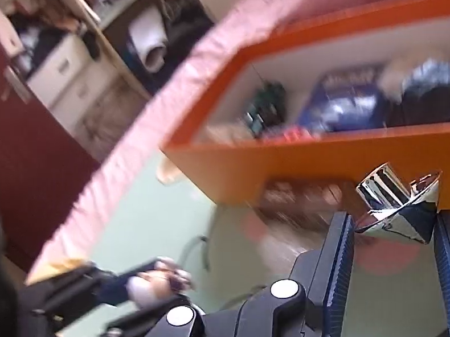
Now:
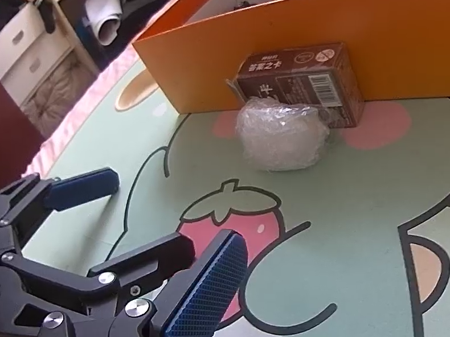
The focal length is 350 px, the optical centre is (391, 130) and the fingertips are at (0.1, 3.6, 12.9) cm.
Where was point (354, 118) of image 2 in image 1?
[367, 238]
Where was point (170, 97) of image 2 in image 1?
[203, 189]
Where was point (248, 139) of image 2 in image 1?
[269, 269]
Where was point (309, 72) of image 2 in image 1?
[318, 211]
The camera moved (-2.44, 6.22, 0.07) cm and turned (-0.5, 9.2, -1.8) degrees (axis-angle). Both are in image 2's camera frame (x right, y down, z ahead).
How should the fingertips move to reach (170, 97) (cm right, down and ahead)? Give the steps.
In image 1: (203, 189)
Lens distortion: too large to triangulate
Depth by eye: about 21.0 cm
Right of the camera: about -15.6 cm
Down from the camera: about -2.3 cm
From the fingertips = (right, down, depth) - fingertips = (-15.6, -2.3, 21.0) - (0.1, 3.6, 12.9) = (-15.7, -5.9, 8.1) cm
Is that point where the fingertips would close? no
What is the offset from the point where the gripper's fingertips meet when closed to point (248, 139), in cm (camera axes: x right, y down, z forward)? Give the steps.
In image 1: (269, 269)
Lens distortion: too large to triangulate
Depth by eye: about 14.8 cm
Right of the camera: about -6.5 cm
Down from the camera: about 0.4 cm
From the fingertips = (right, down, depth) - fingertips = (-6.5, 0.4, 14.8) - (0.1, 3.6, 12.9) = (-6.6, -3.2, 1.9) cm
Is that point where the fingertips would close? no
